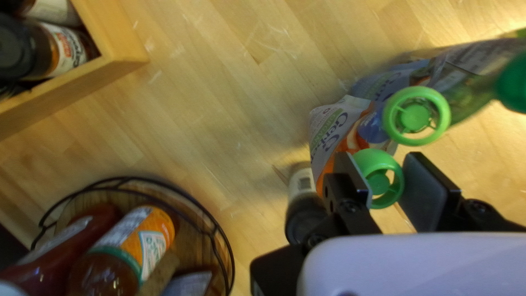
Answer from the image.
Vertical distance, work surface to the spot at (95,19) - 6.1 cm
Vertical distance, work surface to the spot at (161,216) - 5.2 cm
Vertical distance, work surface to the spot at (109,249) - 11.7 cm
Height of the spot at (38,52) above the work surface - 11.4 cm
